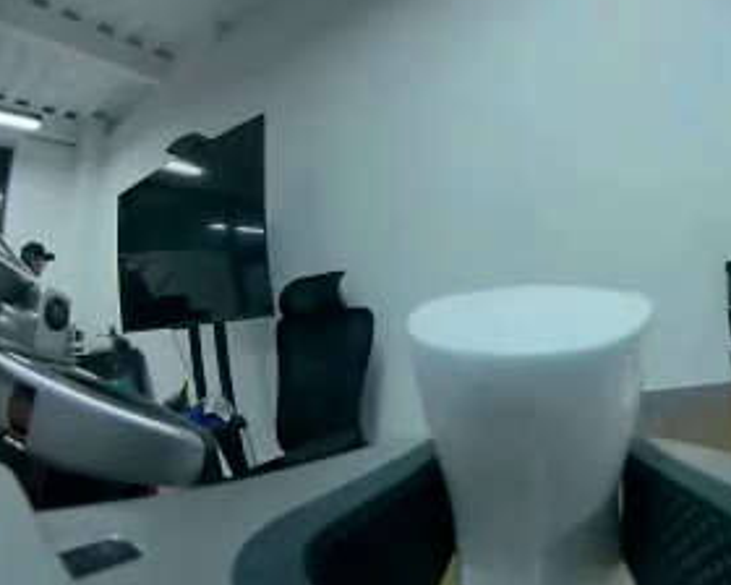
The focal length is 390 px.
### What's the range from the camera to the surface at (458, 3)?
126.7 cm

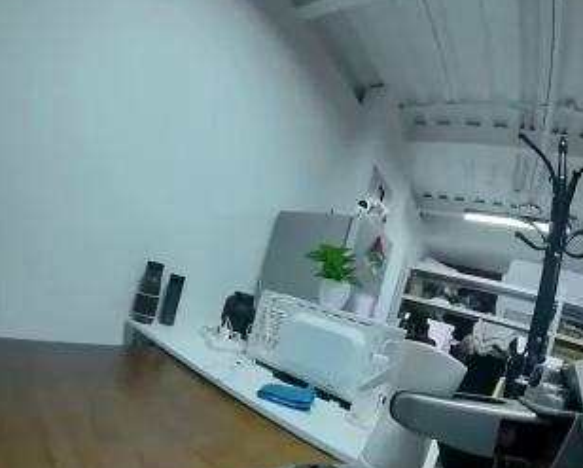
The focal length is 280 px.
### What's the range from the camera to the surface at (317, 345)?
75.1 cm

